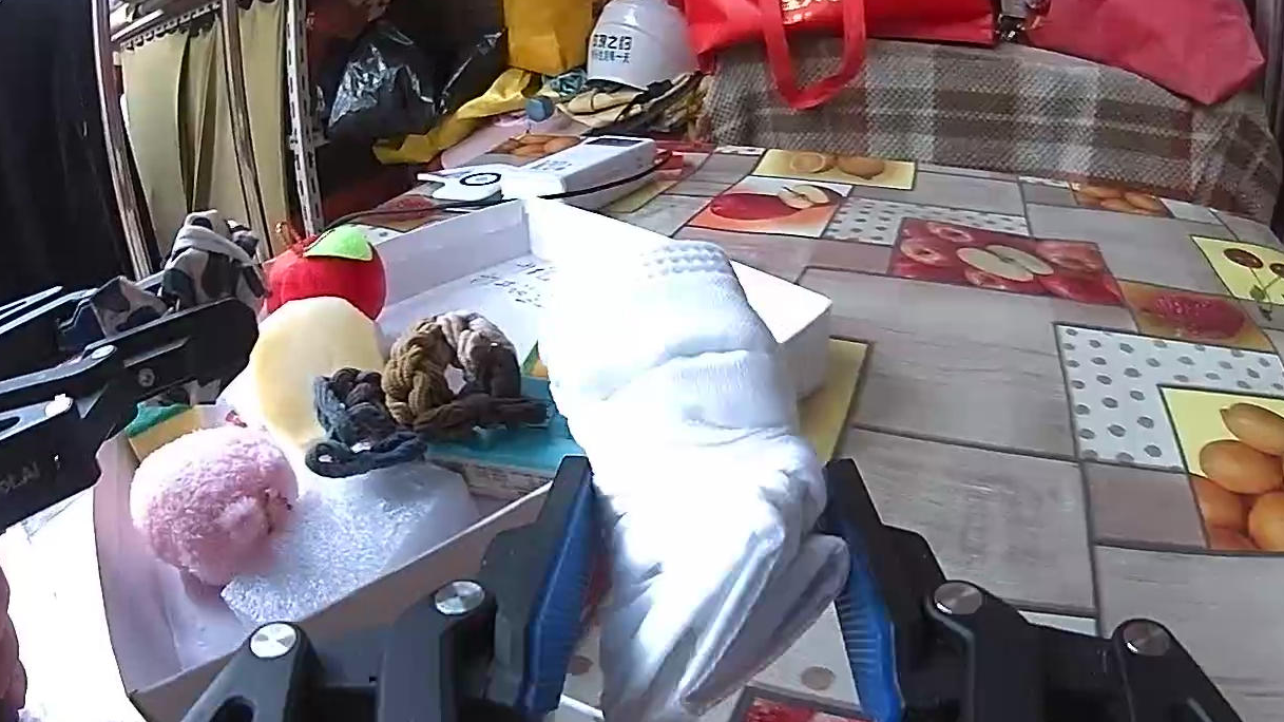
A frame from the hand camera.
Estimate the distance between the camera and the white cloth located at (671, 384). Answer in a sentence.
The depth is 11.0 centimeters.
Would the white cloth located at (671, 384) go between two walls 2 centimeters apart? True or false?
false
